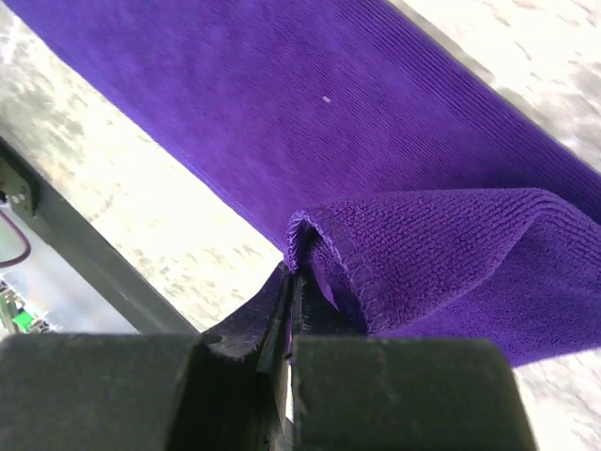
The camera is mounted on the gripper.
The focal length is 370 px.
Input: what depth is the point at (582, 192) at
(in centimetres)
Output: 13.3
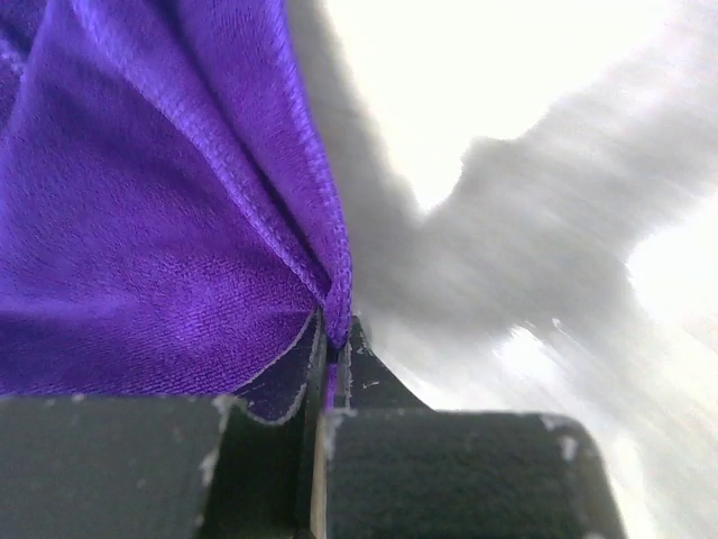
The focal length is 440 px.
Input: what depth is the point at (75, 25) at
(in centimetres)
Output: 14.4
